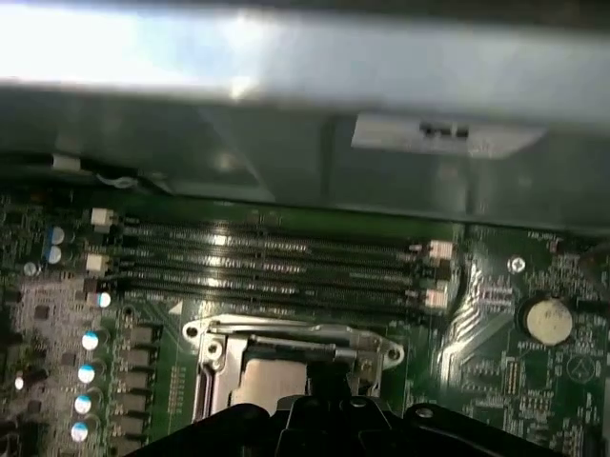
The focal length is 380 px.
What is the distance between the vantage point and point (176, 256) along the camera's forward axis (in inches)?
7.00

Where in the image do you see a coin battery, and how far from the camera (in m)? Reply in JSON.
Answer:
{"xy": [547, 321], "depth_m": 0.165}

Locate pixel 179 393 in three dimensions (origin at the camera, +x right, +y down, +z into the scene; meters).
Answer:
(-0.058, 0.075, 0.176)

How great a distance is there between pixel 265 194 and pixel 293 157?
0.066 metres

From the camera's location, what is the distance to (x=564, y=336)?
0.540 feet

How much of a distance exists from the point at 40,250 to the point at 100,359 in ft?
0.199

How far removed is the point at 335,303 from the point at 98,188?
0.126 metres

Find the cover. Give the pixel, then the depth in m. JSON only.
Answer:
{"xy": [287, 332], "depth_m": 0.174}

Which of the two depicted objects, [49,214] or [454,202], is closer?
[454,202]

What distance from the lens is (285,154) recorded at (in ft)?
0.296

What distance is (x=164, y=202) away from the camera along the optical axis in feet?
0.590

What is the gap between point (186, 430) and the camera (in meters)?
0.095

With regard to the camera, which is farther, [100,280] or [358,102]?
[100,280]

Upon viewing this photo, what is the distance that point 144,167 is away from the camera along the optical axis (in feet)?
0.446

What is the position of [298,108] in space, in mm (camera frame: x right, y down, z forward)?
(-1, -20, 60)

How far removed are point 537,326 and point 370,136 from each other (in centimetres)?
14.4

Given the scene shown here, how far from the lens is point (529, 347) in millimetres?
171

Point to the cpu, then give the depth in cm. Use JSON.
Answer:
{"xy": [271, 382], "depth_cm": 16.7}

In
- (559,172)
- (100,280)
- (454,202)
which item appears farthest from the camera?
(100,280)

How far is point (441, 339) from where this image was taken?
173mm
